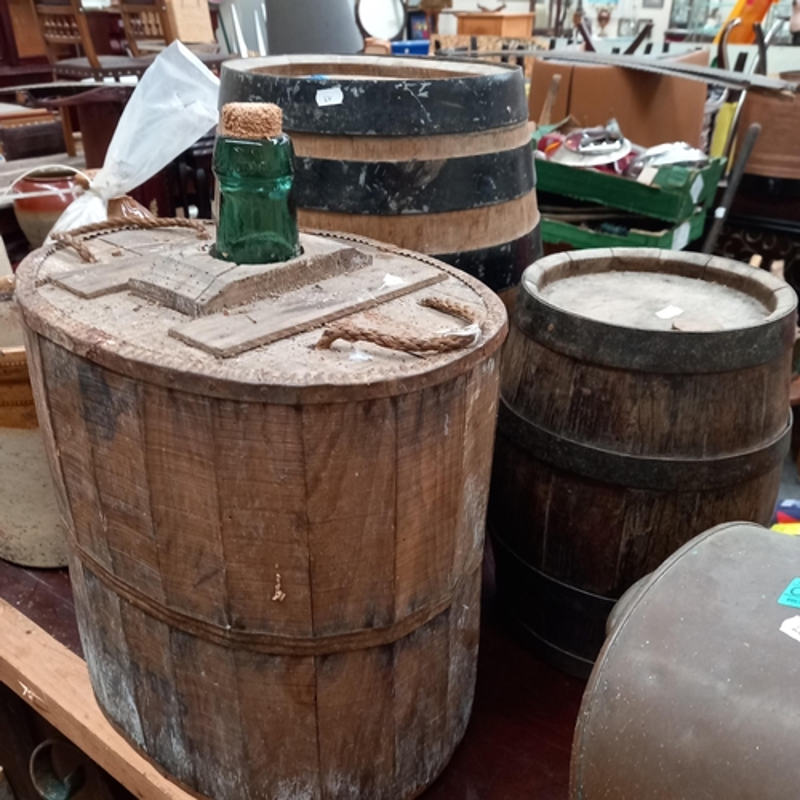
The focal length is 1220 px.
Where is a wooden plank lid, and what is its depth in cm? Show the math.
Position in the image: (263, 314)
Endpoints: (18, 300), (503, 333)
Size in pixels = √((503 - 18)² + (333 - 300)²) = 486 px
True size ≈ 39.4 cm
Distance from the camera = focal length · true size / size in pixels = 1220 · 39.4 / 486 = 98.9 cm
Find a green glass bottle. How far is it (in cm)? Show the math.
Position in the image: (255, 186)
Endpoints: (250, 103), (260, 263)
Size in pixels = √((260 - 250)² + (263 - 103)²) = 160 px
True size ≈ 13.2 cm
Distance from the camera = focal length · true size / size in pixels = 1220 · 13.2 / 160 = 100.7 cm
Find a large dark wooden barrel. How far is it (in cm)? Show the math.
Position in the image: (407, 152)
Endpoints: (228, 63), (538, 220)
Size in pixels = √((538 - 228)² + (220 - 63)²) = 347 px
True size ≈ 33.8 cm
Distance from the camera = focal length · true size / size in pixels = 1220 · 33.8 / 347 = 118.8 cm
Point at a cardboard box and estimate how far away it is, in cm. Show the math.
Position in the image: (626, 100)
Endpoints: (532, 87), (704, 109)
Size in pixels = √((704 - 532)² + (109 - 87)²) = 173 px
True size ≈ 31.8 cm
Distance from the camera = focal length · true size / size in pixels = 1220 · 31.8 / 173 = 224.3 cm
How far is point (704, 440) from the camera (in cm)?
112.4
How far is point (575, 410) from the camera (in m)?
1.144
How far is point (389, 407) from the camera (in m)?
0.921
